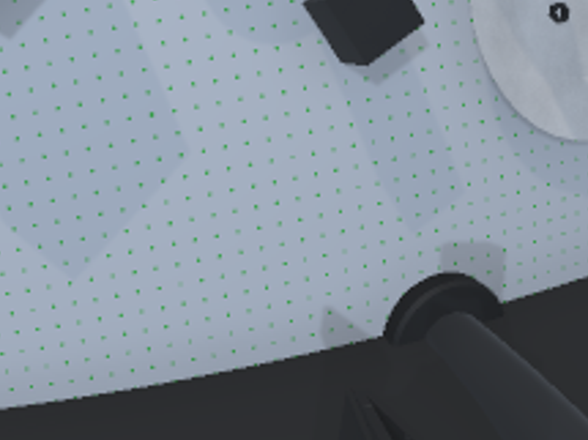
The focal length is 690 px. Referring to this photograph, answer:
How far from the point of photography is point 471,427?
36.0 centimetres

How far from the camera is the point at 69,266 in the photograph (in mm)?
407

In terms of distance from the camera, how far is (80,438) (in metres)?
0.38

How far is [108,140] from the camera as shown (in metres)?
0.39

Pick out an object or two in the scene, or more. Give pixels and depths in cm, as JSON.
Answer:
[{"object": "block", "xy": [365, 12], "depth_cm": 37.1}]

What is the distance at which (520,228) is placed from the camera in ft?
1.60

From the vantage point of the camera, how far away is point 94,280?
16.29 inches

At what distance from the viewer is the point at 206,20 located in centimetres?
39.2
